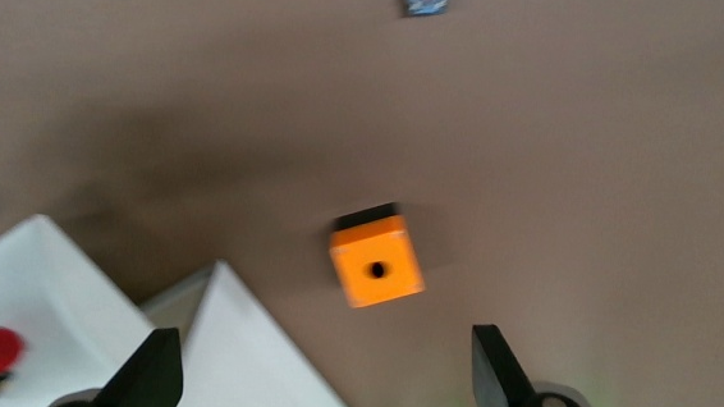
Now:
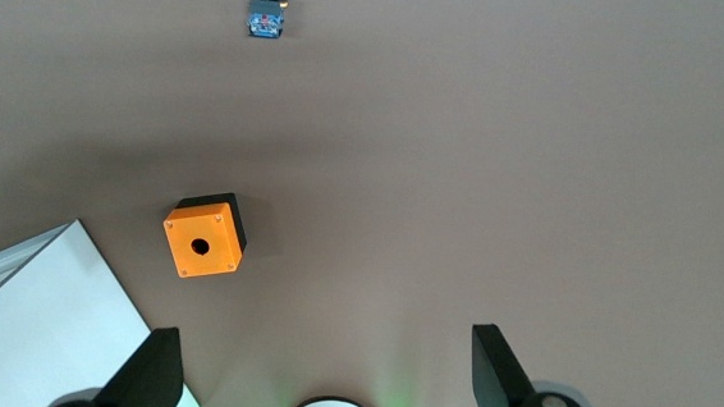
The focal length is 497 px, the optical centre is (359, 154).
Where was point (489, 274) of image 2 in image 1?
[692, 250]
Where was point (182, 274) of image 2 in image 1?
[354, 304]
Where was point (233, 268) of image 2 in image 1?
[417, 288]
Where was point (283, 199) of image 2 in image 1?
[453, 200]
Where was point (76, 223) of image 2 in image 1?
[222, 263]
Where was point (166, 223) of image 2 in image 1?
[335, 249]
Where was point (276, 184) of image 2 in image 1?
[445, 185]
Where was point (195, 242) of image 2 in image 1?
[370, 266]
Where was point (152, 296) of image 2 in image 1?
[311, 329]
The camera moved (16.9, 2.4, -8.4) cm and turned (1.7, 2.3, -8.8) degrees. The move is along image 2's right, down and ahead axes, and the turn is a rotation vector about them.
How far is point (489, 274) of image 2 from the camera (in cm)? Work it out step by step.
Same point in image 1: (692, 250)
Lens distortion: small
Without the rotation = (692, 250) rotated by (-1.7, -2.3, 8.8) degrees = (647, 310)
Disparity in x = 647 − 489 = 158 px
Pixels from centre = 647 − 359 = 288 px
Depth = (focal length × move right − pixels from centre × move ahead) / disparity = (497 × 16.9 − 288 × (-8.4)) / 158 = (8399.3 − (-2419.2)) / 158 = 10818.5 / 158 = 68.5 cm
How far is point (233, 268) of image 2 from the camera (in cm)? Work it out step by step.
Same point in image 1: (417, 288)
Lens distortion: small
Without the rotation = (417, 288) rotated by (-1.7, -2.3, 8.8) degrees = (375, 309)
Disparity in x = 375 − 233 = 142 px
Pixels from centre = 375 − 359 = 16 px
Depth = (focal length × move right − pixels from centre × move ahead) / disparity = (497 × 16.9 − 16 × (-8.4)) / 142 = (8399.3 − (-134.4)) / 142 = 8533.7 / 142 = 60.1 cm
